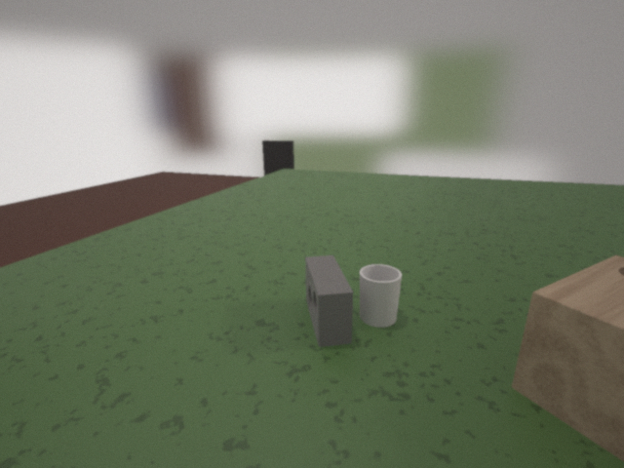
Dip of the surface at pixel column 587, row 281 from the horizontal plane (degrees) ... 0
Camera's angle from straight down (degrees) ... 71
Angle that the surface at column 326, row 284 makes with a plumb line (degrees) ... 90
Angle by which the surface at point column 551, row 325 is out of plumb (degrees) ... 0
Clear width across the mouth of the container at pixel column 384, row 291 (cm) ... 3.2
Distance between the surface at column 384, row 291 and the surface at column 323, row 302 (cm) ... 5.7
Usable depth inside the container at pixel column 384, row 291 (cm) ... 3.5
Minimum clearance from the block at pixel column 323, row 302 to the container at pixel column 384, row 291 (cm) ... 1.6
